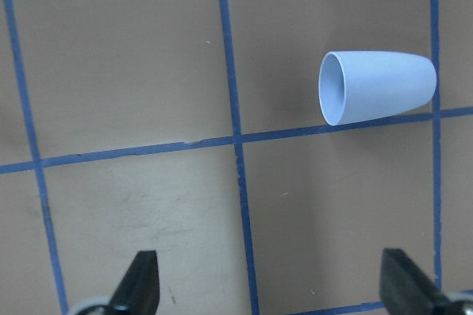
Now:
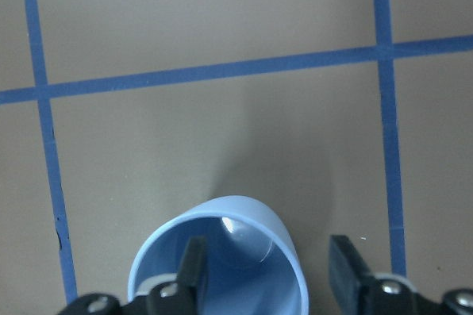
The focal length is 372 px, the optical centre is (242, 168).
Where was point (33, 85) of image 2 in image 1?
out of view
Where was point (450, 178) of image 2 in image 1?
[253, 3]
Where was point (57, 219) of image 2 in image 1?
[10, 39]
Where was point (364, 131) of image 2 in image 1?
out of view
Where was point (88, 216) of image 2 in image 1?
[31, 36]
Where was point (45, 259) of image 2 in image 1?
[3, 68]
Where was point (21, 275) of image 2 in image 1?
out of view
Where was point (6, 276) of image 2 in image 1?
out of view
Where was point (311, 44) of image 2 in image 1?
out of view
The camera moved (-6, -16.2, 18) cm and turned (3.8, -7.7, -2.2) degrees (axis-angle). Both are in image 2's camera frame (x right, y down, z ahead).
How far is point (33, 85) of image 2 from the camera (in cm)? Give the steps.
Same point in image 1: out of view, so can't triangulate
Estimated depth ≈ 26.6 cm
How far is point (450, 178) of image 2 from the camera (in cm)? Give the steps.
Same point in image 1: (253, 3)
Lens distortion: small
With the camera's turn undone = (253, 3) rotated by (-3.8, 7.7, 2.2) degrees = (308, 31)
Disparity in y = 31 - 178 = -147 px
Pixels from centre = 31 - 168 = -137 px
Depth = (focal length × move down - pixels from centre × move ahead) / disparity = (372 × (-16.2) - (-137) × 18) / (-147) = (-6026.4 - (-2466)) / (-147) = -3560.4 / (-147) = 24.2 cm
